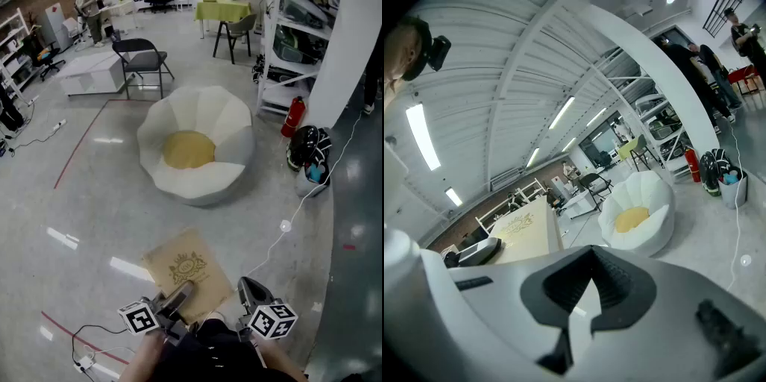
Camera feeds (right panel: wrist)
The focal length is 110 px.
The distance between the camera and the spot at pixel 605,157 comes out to 555 cm.
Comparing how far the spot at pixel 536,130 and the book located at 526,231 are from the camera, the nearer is the book located at 526,231.
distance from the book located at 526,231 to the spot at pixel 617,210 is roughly 128 cm
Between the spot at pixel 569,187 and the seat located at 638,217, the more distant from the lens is the spot at pixel 569,187.
